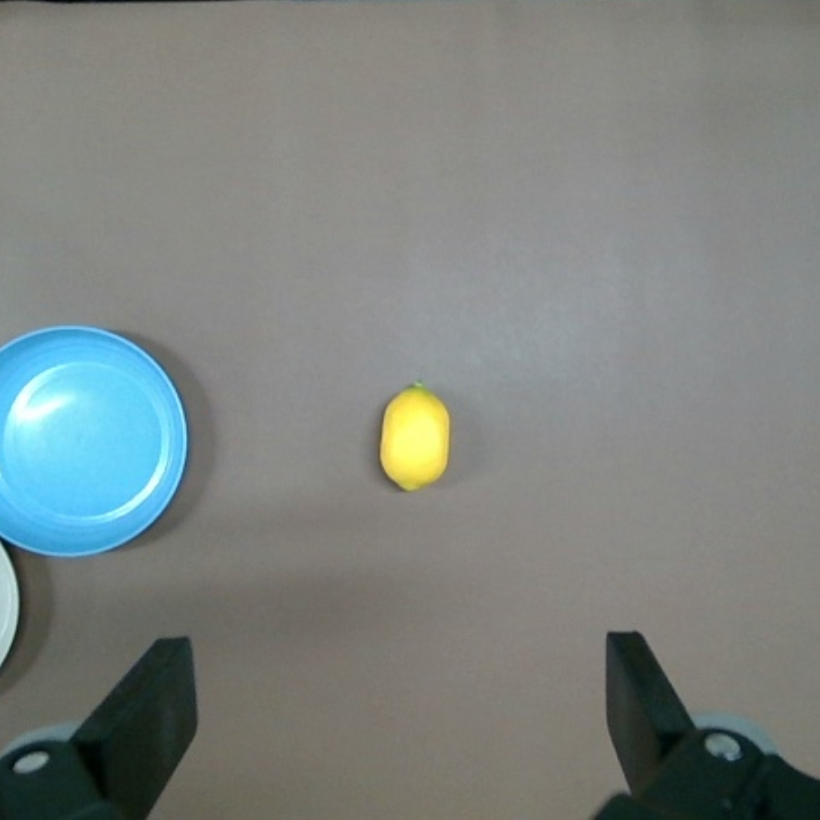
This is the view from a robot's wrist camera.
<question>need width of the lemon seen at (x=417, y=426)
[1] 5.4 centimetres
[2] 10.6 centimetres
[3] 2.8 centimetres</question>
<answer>[1]</answer>
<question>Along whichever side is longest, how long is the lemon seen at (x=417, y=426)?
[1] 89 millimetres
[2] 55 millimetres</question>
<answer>[1]</answer>
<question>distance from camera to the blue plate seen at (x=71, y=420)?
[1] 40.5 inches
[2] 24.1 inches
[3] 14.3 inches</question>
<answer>[2]</answer>
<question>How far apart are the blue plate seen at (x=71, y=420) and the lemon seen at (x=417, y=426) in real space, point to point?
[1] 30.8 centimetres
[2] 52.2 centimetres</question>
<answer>[1]</answer>
